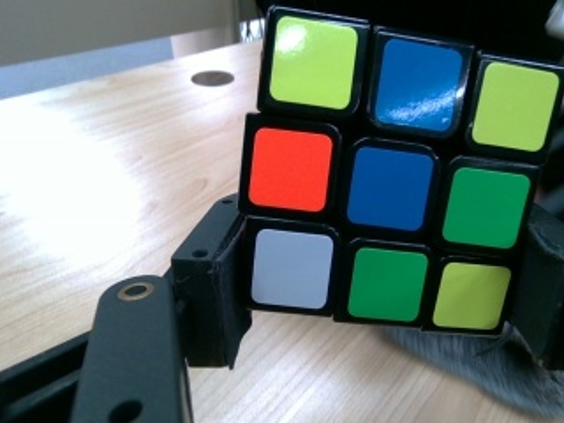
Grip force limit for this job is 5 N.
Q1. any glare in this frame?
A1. Yes, there's a bright washed-out patch on the table at left and some shine on the top stickers of the cube.

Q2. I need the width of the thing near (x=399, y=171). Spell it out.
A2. Sixty-two millimetres.

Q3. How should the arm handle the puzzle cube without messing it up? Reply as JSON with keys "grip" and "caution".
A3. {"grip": "hold it by opposite sides with light, even pressure", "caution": "avoid twisting so the layers don't turn"}

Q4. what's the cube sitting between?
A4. the two black gripper jaws

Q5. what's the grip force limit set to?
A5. 5 N

